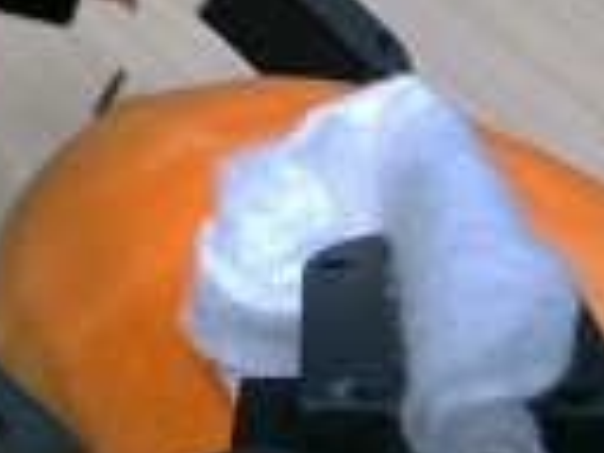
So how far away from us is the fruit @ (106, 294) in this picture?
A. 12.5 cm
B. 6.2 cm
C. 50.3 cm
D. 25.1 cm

A.

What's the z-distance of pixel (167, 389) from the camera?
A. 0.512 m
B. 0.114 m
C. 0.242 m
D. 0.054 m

B.

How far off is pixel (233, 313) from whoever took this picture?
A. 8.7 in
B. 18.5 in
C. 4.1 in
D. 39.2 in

C.

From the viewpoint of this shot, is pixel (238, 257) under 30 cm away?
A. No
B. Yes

B.

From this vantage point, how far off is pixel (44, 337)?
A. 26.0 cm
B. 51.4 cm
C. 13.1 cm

C.

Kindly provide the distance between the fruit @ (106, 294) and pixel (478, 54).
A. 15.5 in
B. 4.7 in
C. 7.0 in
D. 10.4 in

D.

